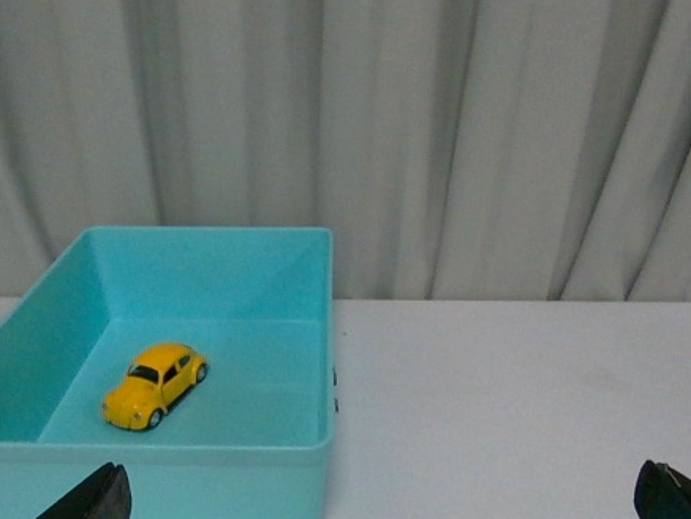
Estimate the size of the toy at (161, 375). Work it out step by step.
True size ~ 8.7 cm
Edge pixels: (113, 424), (189, 348)
Apparent size = sqrt((189 - 113)**2 + (424 - 348)**2) = 107 px
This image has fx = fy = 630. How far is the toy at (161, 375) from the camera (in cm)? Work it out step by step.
Distance from the camera = focal length * true size / apparent size = 630 * 8.7 / 107 = 51.2 cm
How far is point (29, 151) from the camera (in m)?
0.58
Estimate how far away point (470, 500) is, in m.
0.45
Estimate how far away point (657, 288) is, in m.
0.64
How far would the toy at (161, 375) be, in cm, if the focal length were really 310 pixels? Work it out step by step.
Distance from the camera = focal length * true size / apparent size = 310 * 8.7 / 107 = 25.2 cm
